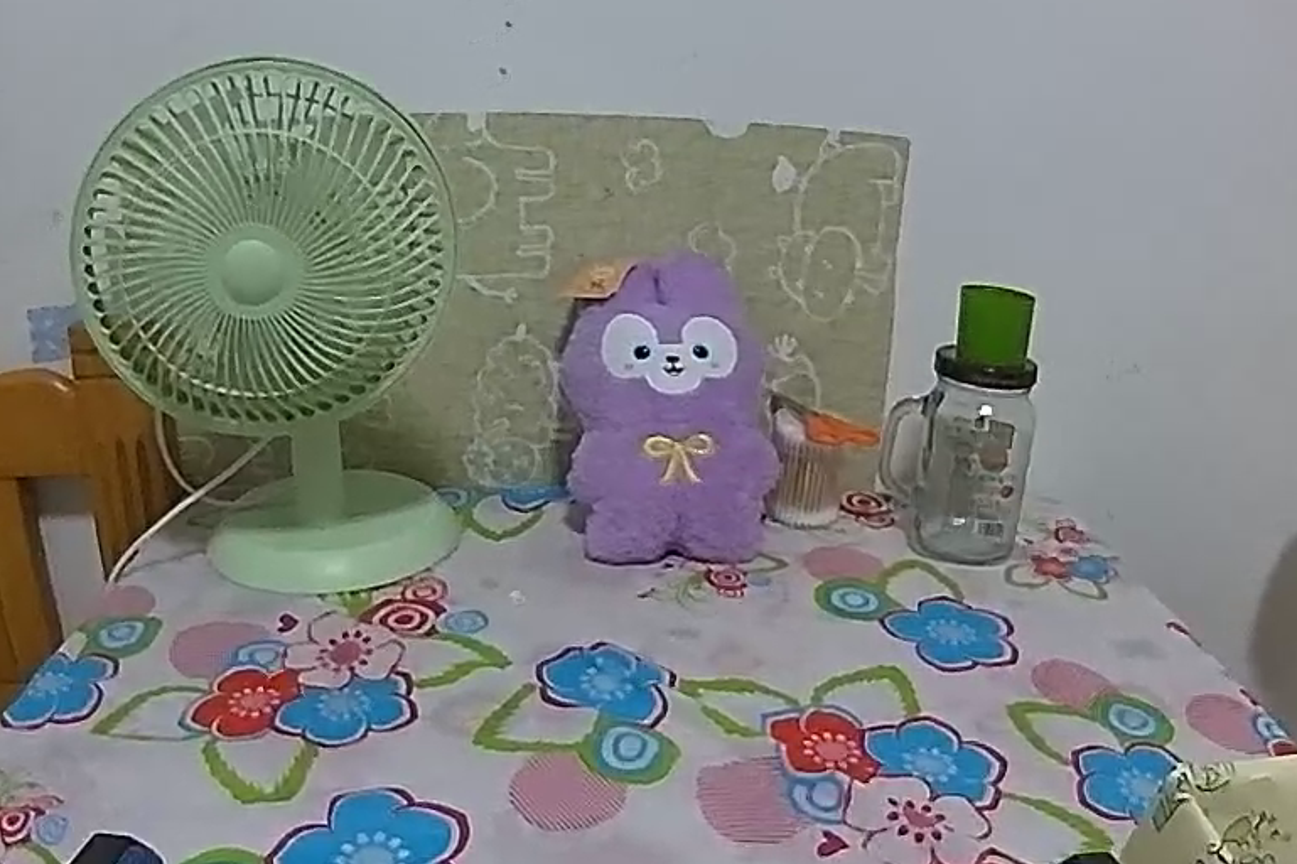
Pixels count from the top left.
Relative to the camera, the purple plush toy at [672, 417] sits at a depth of 0.67 m.
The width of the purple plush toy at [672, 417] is 0.13 m.
